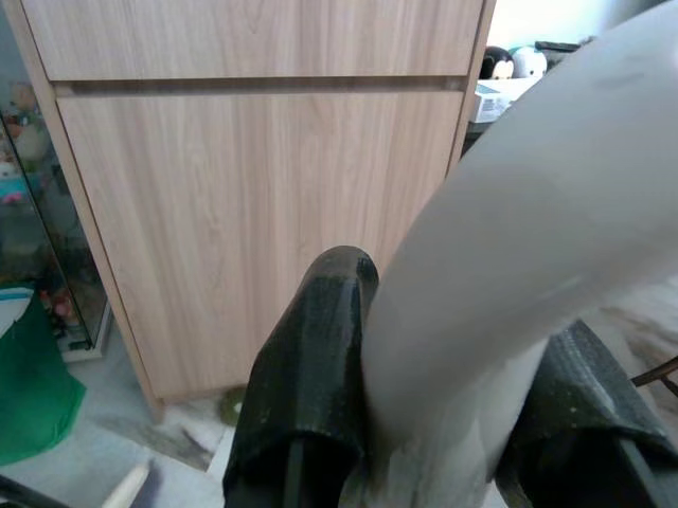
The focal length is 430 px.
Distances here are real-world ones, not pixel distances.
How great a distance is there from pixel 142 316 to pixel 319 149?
0.400m

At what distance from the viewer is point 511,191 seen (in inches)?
2.46

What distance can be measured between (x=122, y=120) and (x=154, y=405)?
57.5cm

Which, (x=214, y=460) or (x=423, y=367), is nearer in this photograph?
(x=423, y=367)

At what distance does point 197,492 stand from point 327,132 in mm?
678

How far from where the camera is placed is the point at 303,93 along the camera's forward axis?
0.564 metres

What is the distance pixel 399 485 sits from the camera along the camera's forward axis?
0.212ft

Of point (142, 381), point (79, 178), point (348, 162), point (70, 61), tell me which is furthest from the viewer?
point (142, 381)

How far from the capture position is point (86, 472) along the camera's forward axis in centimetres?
79.6

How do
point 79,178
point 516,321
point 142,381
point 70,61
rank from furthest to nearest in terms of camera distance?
point 142,381
point 79,178
point 70,61
point 516,321

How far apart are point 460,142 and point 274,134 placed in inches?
11.56

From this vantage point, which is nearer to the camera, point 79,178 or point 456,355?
point 456,355

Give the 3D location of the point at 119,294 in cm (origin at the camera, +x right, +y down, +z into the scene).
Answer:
(-34.8, 7.4, 66.7)

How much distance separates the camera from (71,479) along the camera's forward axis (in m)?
0.786

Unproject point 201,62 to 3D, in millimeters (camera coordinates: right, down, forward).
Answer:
(-167, -218, 507)

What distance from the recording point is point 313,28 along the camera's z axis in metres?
0.520

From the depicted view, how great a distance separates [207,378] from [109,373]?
28.8 centimetres

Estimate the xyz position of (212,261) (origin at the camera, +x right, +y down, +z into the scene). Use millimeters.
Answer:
(-205, 23, 679)

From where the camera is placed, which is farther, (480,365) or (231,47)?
(231,47)

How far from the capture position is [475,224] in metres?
0.066

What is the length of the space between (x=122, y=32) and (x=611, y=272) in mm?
548

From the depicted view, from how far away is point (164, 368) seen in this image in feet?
2.596

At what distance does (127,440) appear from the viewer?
0.842m
